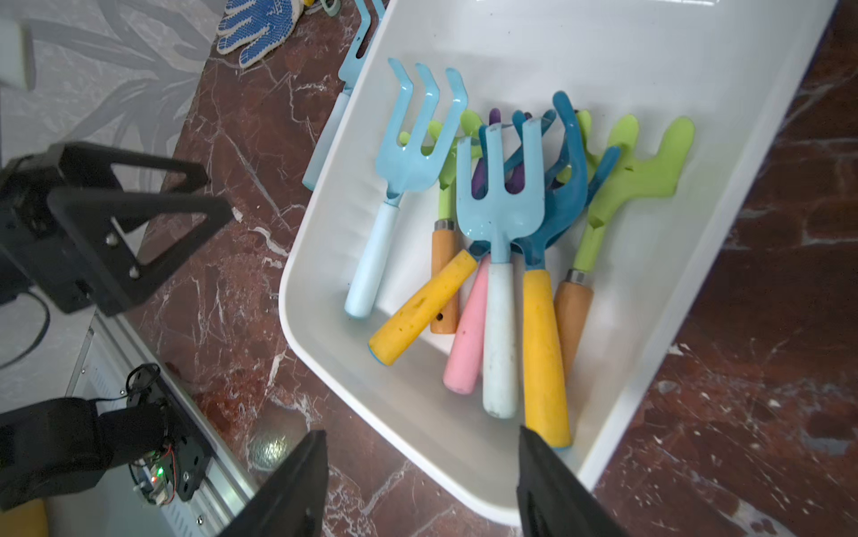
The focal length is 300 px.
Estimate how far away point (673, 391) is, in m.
0.192
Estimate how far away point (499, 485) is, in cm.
16.9
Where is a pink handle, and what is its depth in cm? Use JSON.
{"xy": [466, 353], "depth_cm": 22.6}
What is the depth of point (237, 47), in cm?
46.1
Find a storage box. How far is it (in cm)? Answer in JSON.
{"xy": [710, 62], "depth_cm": 19.8}
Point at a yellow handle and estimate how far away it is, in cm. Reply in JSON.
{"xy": [546, 412], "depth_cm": 17.9}
